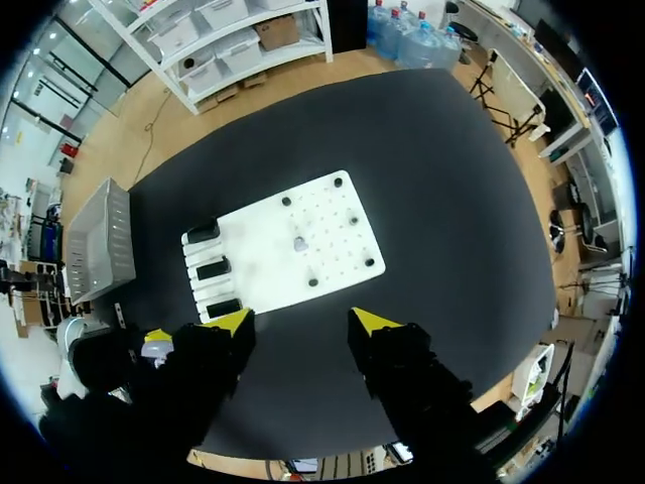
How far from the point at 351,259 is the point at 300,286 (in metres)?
0.078

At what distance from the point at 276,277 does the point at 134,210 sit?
1.258ft

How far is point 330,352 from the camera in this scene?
10.74 inches

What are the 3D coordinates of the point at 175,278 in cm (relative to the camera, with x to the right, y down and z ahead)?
(-24.0, 7.8, 32.3)

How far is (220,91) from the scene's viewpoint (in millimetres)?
1280

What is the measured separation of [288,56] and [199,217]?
149.0 cm

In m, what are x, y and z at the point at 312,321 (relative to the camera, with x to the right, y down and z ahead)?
(0.005, 0.121, 0.284)

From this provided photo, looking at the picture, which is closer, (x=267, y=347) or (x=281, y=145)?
(x=267, y=347)

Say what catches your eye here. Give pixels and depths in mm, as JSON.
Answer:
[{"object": "board", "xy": [332, 263], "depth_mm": 287}, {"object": "earbud", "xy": [299, 243], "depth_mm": 268}]

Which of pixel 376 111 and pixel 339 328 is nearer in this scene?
pixel 339 328

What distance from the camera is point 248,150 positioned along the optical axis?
341 millimetres

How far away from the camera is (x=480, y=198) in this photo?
0.275 m

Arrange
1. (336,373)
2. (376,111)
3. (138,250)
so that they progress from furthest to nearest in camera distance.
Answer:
(138,250) > (376,111) > (336,373)

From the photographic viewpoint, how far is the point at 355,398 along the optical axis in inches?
9.99

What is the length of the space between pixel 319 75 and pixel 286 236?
151.5cm

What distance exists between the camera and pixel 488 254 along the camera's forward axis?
0.259 m

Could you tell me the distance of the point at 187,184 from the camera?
35.0 centimetres

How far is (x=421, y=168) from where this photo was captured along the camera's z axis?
0.971 ft
